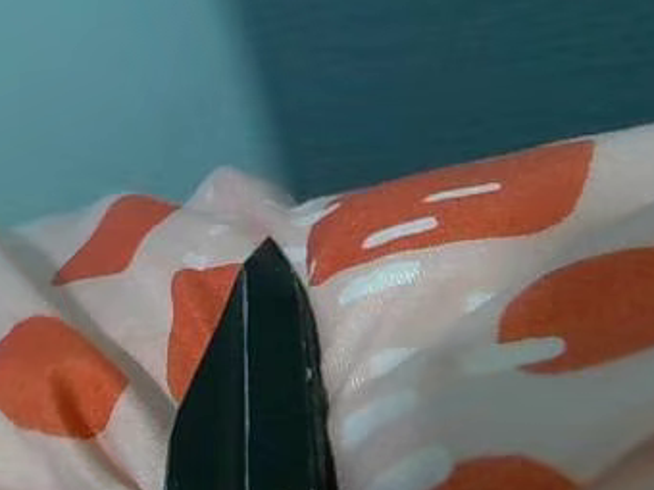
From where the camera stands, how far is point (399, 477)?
73 millimetres

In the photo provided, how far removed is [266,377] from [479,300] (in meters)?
0.026

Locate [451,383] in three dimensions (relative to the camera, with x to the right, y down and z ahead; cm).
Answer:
(1.2, 1.3, 7.9)

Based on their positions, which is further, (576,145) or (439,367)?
(576,145)

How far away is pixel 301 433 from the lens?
7.3 centimetres

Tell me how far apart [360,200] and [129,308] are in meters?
0.038

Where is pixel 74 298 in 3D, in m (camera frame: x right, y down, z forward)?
(-0.039, 0.008, 0.118)

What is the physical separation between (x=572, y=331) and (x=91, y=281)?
75mm

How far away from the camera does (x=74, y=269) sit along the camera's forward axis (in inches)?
4.96

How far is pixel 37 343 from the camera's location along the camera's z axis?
4.11 inches

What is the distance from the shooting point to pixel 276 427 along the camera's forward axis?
74 millimetres

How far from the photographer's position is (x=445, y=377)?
0.264ft

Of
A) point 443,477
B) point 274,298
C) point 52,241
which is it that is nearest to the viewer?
point 443,477

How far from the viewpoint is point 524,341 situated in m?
0.081

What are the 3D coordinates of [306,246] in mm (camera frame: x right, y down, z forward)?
(-3, 0, 110)

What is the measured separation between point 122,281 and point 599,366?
74 millimetres

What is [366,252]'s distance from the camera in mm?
103

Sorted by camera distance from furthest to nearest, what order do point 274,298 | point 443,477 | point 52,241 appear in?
point 52,241 > point 274,298 > point 443,477

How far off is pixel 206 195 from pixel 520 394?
0.084 m

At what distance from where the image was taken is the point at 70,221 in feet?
0.481
